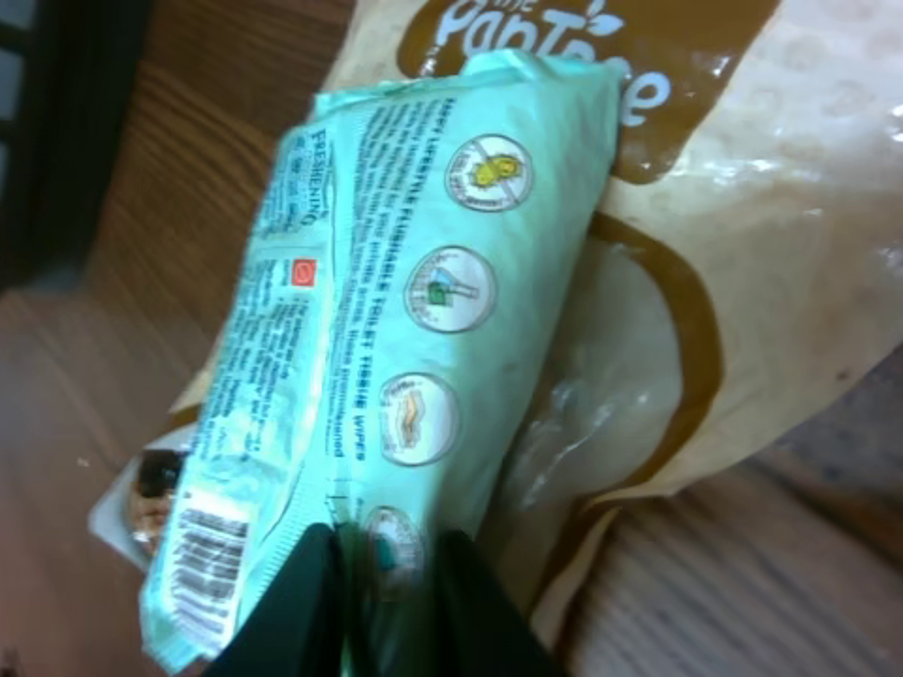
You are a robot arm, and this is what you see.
I'd like to know the distance between the green packet seen at (439, 179) and the barcode seen at (205, 582).
8.2 cm

What's the physical length of the barcode seen at (205, 582)?
2.3 cm

